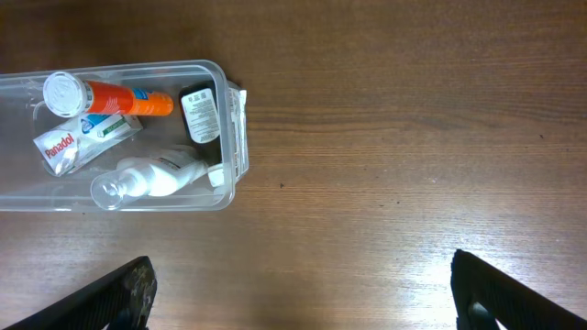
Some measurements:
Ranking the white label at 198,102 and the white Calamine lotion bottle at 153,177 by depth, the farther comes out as the white label.
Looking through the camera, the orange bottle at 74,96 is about 22.6 centimetres away.
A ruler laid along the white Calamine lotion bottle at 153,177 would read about 11.6 centimetres.
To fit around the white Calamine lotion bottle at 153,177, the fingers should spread 3.7 centimetres.
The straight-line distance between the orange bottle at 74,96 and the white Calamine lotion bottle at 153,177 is 8.7 centimetres.
